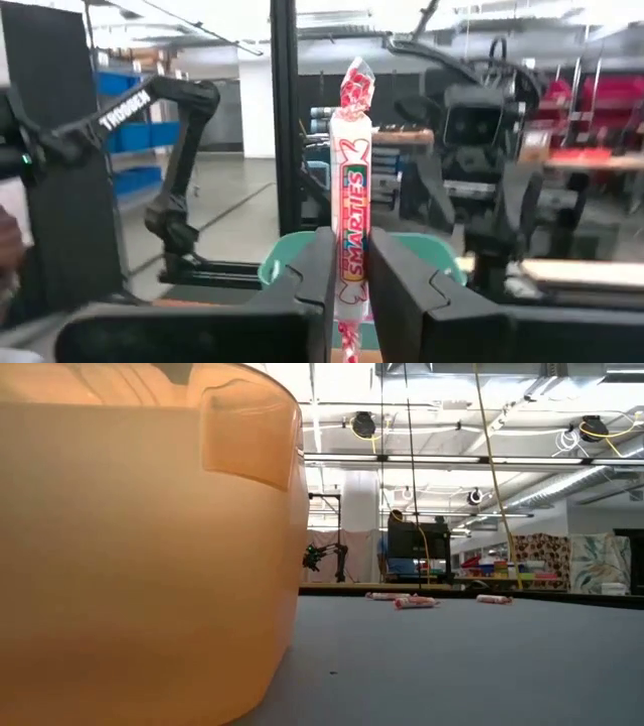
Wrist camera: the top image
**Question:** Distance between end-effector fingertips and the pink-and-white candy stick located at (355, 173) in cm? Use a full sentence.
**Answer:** The Euclidean distance from the gripper fingertips to the pink-and-white candy stick located at (355, 173) is 2.4 centimeters.

